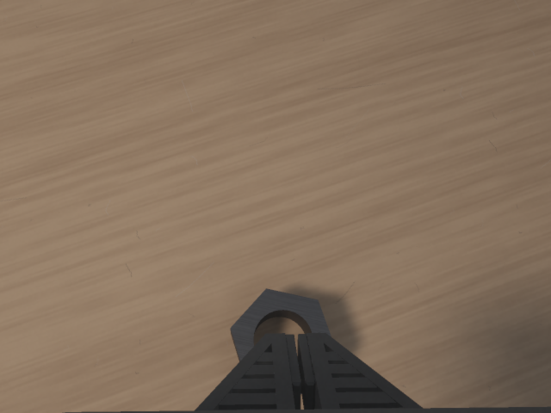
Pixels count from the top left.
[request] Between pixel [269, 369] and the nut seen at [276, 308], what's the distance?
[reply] Close to 12.1 centimeters.
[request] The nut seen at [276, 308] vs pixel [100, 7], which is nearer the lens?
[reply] The nut seen at [276, 308] is closer to the camera.
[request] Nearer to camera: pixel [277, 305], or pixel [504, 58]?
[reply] I'd say pixel [277, 305].
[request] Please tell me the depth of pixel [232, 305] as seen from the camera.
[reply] Approximately 25.5 centimeters.
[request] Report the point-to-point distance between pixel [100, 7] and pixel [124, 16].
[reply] They're about 1.5 centimeters apart.
